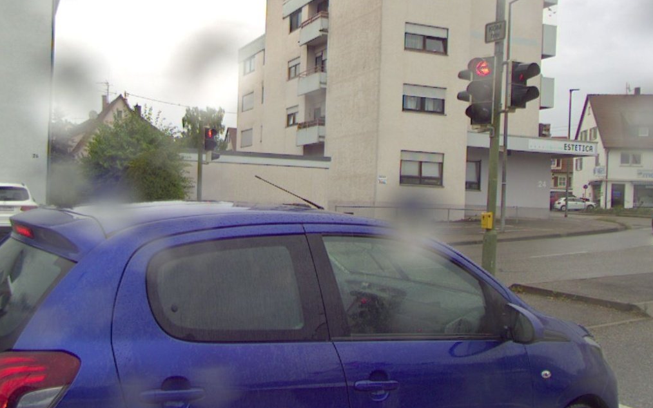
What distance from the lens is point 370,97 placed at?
3030 centimetres

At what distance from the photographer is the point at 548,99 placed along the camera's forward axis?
37.5 meters

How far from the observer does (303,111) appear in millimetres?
36648

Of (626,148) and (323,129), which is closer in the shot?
(323,129)

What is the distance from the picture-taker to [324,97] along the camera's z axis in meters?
34.1

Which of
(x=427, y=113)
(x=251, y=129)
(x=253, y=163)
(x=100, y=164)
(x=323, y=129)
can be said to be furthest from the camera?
(x=251, y=129)

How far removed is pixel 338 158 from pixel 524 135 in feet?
31.7

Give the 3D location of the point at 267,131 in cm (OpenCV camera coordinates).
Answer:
(-384, -449, 4074)

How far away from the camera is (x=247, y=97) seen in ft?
162

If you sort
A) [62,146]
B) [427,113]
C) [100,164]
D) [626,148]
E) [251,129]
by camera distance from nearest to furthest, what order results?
1. [100,164]
2. [427,113]
3. [251,129]
4. [62,146]
5. [626,148]

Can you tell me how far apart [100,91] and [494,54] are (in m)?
63.4

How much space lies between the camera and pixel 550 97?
37487 mm

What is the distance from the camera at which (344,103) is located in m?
32.4

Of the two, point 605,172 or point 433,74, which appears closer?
point 433,74

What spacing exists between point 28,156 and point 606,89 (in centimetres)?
7285

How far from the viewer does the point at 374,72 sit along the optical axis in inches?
1182

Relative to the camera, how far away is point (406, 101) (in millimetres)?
31250

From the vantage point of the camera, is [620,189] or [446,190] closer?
[446,190]

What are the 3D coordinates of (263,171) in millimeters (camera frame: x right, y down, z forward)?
(-2022, -999, 20229)

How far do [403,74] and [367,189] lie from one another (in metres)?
5.48

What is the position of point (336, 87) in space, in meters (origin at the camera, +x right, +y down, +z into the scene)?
(0.45, -5.76, 33.06)

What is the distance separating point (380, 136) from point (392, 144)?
28.1 inches

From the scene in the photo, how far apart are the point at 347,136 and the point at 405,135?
2895 mm
